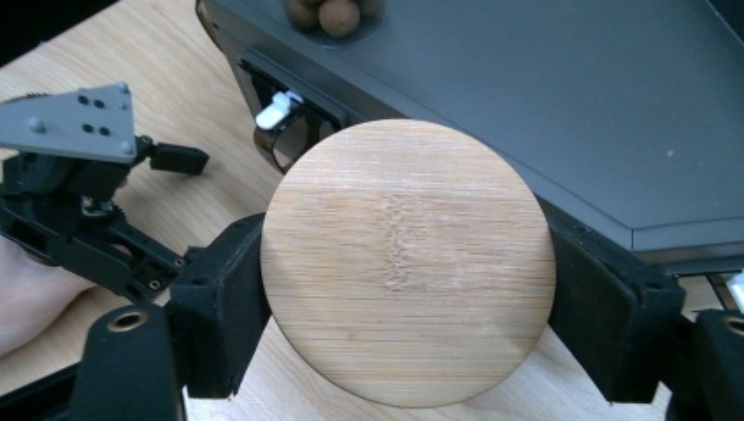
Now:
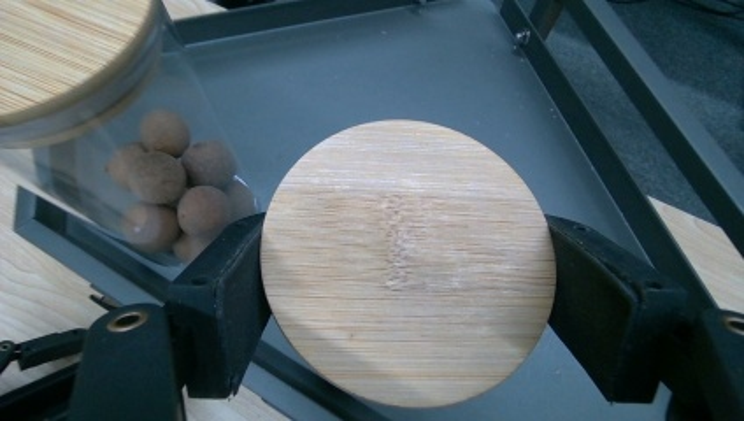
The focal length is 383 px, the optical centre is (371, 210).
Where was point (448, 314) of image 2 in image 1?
moved
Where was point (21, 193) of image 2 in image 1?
out of view
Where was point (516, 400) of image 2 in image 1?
[625, 169]
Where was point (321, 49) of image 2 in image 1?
out of view
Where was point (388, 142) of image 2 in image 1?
moved
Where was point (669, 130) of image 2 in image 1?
out of view
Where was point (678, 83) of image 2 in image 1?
out of view
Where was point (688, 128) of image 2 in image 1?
out of view
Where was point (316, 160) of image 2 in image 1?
moved
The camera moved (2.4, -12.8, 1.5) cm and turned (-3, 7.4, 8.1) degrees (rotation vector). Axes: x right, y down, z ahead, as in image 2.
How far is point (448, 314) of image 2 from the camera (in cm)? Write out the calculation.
Match in image 1: it moved, so can't triangulate
Depth: about 8.3 cm
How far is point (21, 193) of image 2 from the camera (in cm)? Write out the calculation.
Match in image 1: out of view, so can't triangulate
Depth: about 18.2 cm
